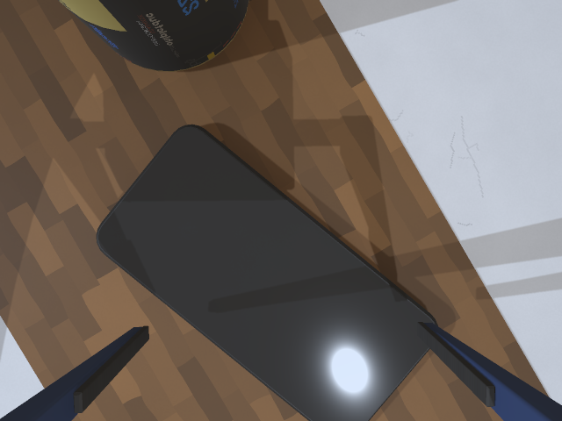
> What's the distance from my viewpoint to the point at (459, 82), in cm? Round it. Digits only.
14
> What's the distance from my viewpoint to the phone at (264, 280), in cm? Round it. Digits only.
13
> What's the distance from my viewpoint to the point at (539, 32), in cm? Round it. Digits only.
14
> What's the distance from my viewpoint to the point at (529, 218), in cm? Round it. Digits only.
14
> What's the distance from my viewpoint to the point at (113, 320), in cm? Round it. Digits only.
14
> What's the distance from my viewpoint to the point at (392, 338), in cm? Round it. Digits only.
13
